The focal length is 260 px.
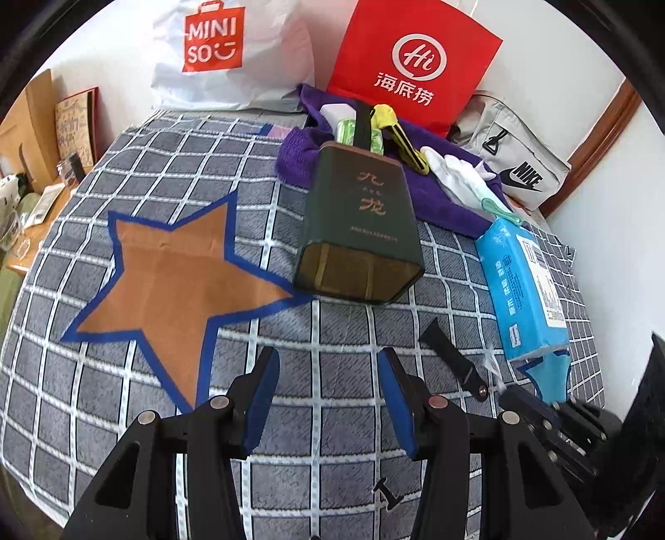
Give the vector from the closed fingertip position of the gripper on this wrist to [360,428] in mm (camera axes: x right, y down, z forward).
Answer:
(21, 58, 20)

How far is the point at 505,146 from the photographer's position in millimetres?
344

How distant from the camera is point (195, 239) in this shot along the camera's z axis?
0.595 ft

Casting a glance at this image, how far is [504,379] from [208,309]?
27.6cm

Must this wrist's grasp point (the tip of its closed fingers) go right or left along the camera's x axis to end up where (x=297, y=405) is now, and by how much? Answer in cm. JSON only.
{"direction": "left", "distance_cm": 1.9}

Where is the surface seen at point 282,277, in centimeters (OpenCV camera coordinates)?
(-3.4, -0.8, 18.9)

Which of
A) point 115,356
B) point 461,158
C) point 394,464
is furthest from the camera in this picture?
point 461,158

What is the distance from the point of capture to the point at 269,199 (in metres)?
0.219

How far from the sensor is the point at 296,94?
0.941ft

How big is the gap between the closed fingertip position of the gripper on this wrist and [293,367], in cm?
4.0

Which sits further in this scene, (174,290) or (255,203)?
(255,203)

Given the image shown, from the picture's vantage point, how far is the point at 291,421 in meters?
0.142

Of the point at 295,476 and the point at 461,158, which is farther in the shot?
the point at 461,158

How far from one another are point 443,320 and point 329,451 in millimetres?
149

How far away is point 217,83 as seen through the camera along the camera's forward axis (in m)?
0.227

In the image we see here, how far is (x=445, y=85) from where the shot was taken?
27.8 centimetres

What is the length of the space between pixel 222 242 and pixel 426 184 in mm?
269

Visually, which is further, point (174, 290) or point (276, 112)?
point (276, 112)

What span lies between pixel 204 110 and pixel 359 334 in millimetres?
364

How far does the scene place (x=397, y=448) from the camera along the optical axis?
0.496ft

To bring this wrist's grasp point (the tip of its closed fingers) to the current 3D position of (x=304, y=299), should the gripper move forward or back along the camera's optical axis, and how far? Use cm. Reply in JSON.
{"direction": "forward", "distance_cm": 5.6}

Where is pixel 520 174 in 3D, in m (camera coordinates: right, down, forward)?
(0.393, -0.235, 0.373)

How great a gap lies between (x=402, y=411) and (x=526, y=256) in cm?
24.9

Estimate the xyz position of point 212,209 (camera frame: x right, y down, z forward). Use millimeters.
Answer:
(-101, -69, 200)

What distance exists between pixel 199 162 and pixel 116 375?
0.721 feet

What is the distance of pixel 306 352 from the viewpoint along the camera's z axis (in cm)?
16.9

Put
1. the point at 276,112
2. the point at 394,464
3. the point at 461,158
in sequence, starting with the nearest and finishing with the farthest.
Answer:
the point at 394,464, the point at 276,112, the point at 461,158
